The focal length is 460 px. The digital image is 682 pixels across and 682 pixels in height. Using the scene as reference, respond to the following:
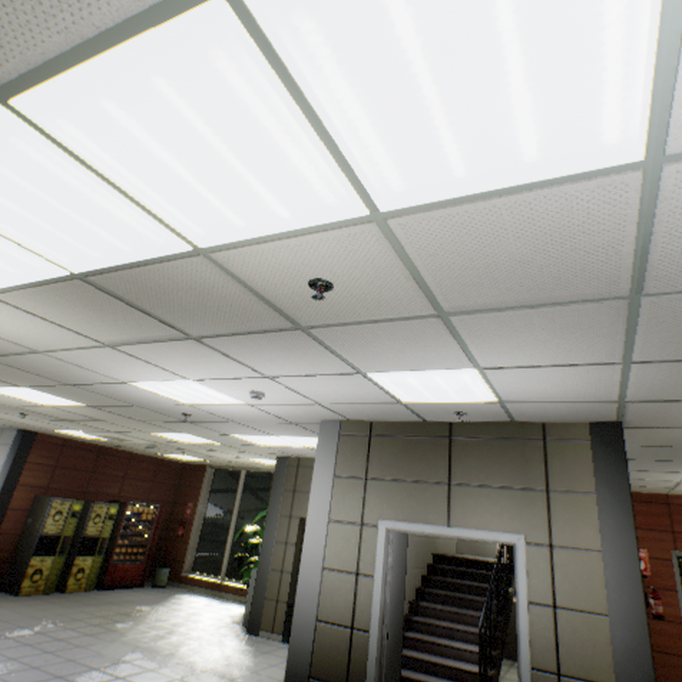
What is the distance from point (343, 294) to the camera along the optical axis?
2.63 meters

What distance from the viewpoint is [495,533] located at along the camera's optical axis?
4.65 m

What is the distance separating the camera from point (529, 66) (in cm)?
119

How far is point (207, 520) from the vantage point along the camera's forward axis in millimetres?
14157

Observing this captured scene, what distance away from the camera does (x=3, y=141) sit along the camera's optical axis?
1.78 m

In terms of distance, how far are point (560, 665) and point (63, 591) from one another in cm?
1100

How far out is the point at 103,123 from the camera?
1620 millimetres

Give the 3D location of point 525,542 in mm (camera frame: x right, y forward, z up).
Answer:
(1795, 4500, -1934)

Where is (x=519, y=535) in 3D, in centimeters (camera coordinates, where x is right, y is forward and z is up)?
(176, 455, -188)

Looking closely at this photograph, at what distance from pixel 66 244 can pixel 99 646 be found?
753 cm

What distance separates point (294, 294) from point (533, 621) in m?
3.84

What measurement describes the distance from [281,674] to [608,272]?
24.7 ft

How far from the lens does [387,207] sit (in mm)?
1843

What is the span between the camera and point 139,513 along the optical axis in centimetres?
1290

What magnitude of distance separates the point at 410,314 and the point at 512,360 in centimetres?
101

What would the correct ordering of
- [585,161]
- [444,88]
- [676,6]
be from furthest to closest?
[585,161], [444,88], [676,6]

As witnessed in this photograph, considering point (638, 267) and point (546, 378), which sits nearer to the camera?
point (638, 267)

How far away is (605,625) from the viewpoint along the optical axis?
405cm

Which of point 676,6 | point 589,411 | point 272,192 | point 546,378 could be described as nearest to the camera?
point 676,6

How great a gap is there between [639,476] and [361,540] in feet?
16.8

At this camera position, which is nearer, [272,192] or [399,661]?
[272,192]

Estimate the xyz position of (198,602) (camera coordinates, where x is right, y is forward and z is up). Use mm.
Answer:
(-3404, 11675, -6258)
